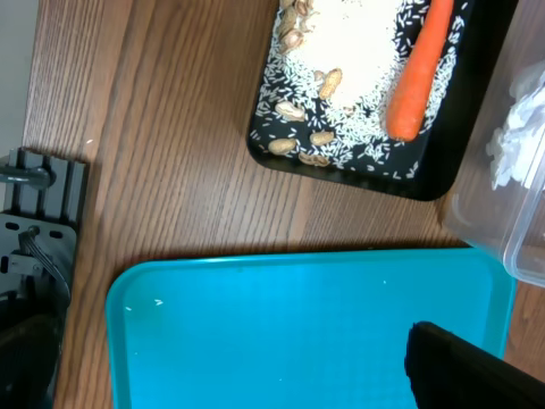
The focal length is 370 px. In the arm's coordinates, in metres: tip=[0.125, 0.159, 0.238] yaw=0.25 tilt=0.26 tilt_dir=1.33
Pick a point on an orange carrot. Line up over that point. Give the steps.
Orange carrot: pixel (407, 108)
Spot straight below the gripper: (198, 180)
Offset right in the picture ≈ 0.175 m
Offset up in the picture ≈ 0.066 m
Picture right, in the arm's axes = (cos(yaw), sin(yaw)) = (cos(0.25), sin(0.25)) = (0.969, 0.247)
Picture up, in the arm's axes = (-sin(yaw), cos(yaw)) = (-0.247, 0.969)
Move = offset right × picture right + offset up × picture up = 0.175 × (0.969, 0.247) + 0.066 × (-0.247, 0.969) = (0.153, 0.107) m
Target = tip + move = (0.125, 0.159) + (0.153, 0.107) = (0.278, 0.266) m
Length of the move = √(0.153² + 0.107²) = 0.187 m
Lined up before the move (within 0.02 m)? 0.187 ≥ 0.02, so no
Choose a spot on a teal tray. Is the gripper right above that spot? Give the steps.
Teal tray: pixel (260, 331)
Spot straight below the gripper: (198, 180)
Offset right in the picture ≈ 0.062 m
Offset up in the picture ≈ -0.156 m
Picture right, in the arm's axes = (cos(yaw), sin(yaw)) = (cos(0.25), sin(0.25)) = (0.969, 0.247)
Picture up, in the arm's axes = (-sin(yaw), cos(yaw)) = (-0.247, 0.969)
Move = offset right × picture right + offset up × picture up = 0.062 × (0.969, 0.247) + (-0.156) × (-0.247, 0.969) = (0.099, -0.136) m
Target = tip + move = (0.125, 0.159) + (0.099, -0.136) = (0.224, 0.023) m
Length of the move = √(0.099² + (-0.136)²) = 0.168 m
Lined up (within 0.02 m)? 0.168 ≥ 0.02, so no
